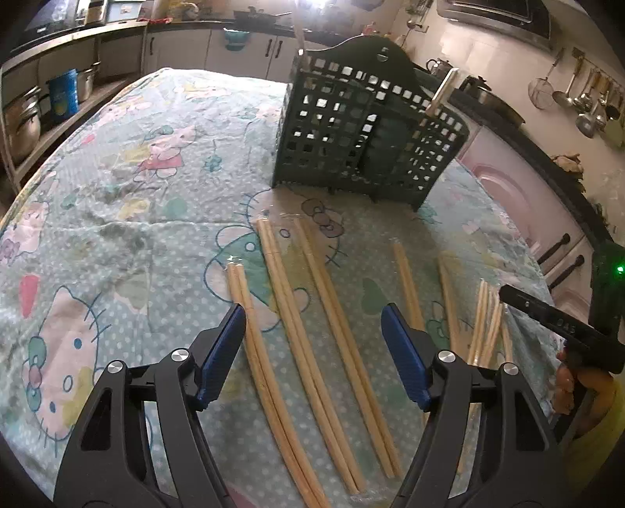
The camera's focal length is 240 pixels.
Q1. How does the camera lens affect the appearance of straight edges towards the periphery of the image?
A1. The wide-angle lens makes straight edges towards the periphery appear curved.

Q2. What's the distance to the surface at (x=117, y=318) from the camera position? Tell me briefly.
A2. Roughly 99mm from the viewpoint.

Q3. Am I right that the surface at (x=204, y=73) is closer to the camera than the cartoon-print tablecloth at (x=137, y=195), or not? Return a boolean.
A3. False

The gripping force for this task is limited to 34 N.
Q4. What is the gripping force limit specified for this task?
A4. The gripping force limit specified for this task is 34 N.

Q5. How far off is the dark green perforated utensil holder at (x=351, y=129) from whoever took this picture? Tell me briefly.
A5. About 182mm.

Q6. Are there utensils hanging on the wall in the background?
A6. Yes, several utensils are hanging on the wall at the upper right.

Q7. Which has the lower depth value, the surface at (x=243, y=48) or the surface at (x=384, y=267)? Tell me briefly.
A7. The surface at (x=384, y=267), by the look of it.

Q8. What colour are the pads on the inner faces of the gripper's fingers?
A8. The pads on the inner faces of the gripper's fingers are blue.

